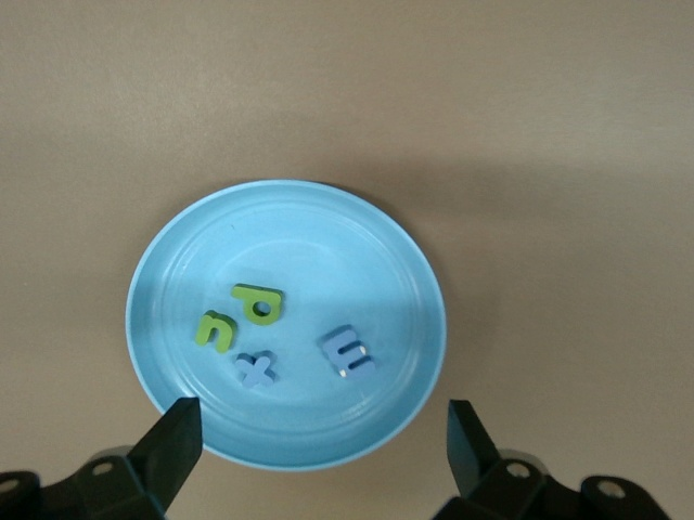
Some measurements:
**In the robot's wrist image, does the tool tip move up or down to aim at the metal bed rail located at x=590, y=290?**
No metal bed rail in view, so I can't say.

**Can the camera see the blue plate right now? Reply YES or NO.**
YES

